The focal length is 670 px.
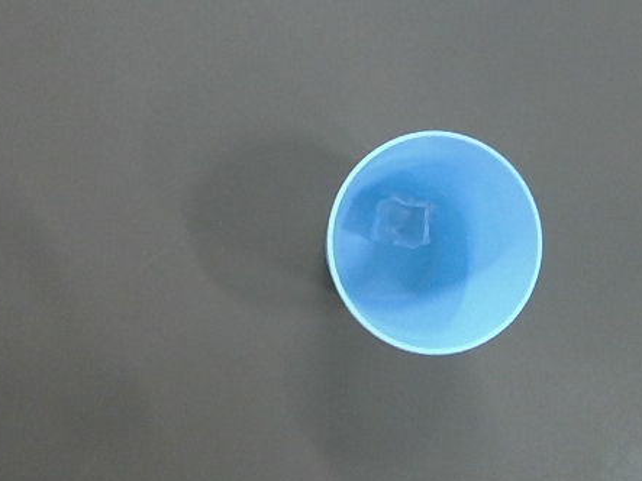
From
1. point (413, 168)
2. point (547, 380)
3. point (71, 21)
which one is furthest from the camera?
point (547, 380)

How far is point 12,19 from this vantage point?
29.3 cm

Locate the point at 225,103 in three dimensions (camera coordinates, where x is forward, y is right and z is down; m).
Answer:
(0.303, -0.043, -0.061)

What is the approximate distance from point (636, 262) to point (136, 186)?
0.24 m

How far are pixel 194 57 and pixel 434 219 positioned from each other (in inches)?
5.07

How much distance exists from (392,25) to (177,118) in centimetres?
10.9

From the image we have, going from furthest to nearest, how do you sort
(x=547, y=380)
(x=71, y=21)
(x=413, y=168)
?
1. (x=547, y=380)
2. (x=71, y=21)
3. (x=413, y=168)

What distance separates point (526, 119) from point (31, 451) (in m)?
0.27

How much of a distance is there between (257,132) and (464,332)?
5.14 inches

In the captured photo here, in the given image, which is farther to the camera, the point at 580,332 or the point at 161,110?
the point at 580,332

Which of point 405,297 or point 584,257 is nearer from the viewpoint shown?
point 405,297

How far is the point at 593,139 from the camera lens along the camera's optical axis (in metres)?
0.33

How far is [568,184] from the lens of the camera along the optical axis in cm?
32.4

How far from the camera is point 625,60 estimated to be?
12.96 inches

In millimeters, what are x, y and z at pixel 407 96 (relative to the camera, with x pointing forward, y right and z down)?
(314, 41, -68)

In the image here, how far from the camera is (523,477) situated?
12.46 inches

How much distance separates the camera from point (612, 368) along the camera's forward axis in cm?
32.4

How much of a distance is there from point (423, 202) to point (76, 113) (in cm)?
15.5

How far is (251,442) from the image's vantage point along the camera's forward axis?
0.988 ft

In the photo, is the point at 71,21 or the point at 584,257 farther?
the point at 584,257

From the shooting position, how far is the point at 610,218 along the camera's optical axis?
0.33 metres

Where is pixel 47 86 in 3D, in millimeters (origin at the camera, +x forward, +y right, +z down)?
(294, -116, -66)

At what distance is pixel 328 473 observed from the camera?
0.30 metres
